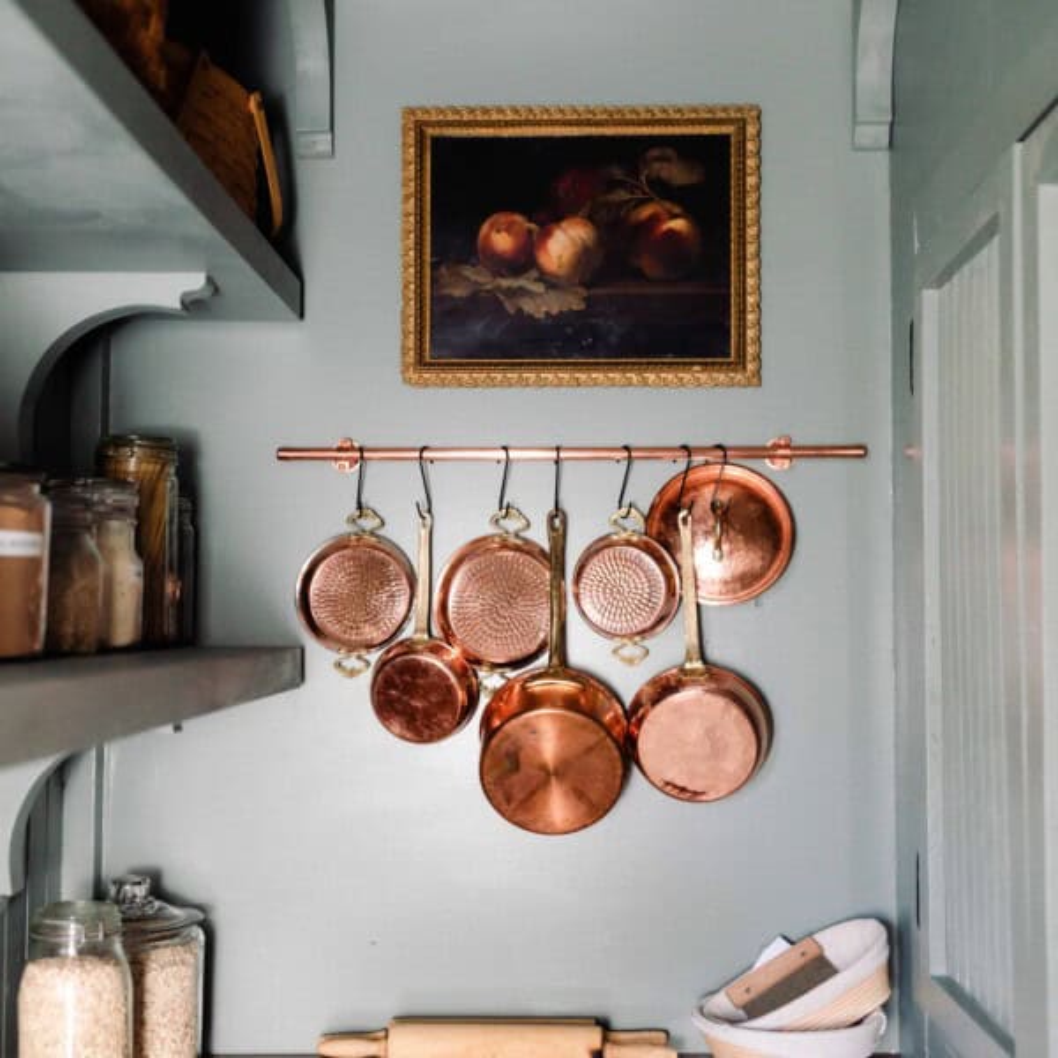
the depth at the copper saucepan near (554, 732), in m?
2.377 m
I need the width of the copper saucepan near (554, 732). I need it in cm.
16.4 cm
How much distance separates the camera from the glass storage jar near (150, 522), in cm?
226.4 cm
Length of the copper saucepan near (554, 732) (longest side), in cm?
37.4 cm
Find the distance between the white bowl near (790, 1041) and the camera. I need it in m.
2.270 m
